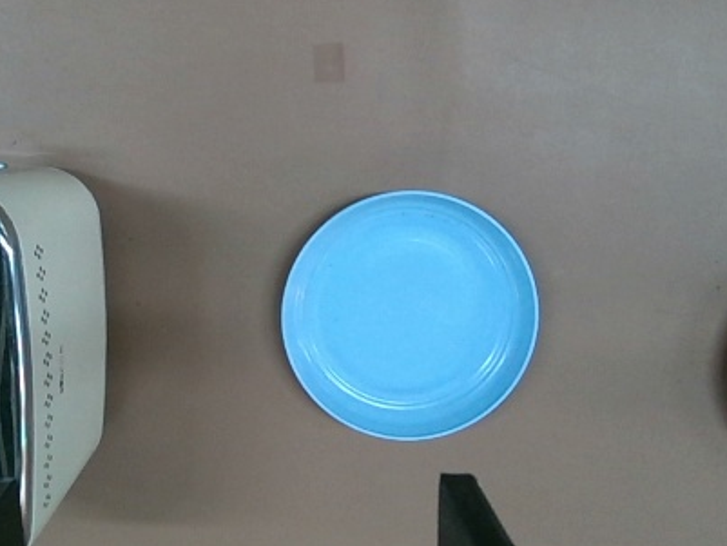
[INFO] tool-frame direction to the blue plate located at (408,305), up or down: down
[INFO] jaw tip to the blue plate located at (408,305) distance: 413mm
